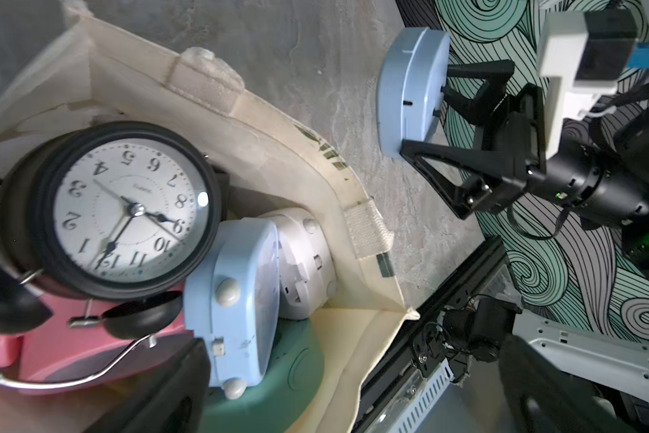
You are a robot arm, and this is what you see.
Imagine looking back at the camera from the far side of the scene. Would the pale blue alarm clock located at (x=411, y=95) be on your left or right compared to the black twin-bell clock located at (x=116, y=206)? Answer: Left
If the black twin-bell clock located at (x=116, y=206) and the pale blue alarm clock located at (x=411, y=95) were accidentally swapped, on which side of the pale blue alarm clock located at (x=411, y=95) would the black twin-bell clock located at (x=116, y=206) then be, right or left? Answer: Right
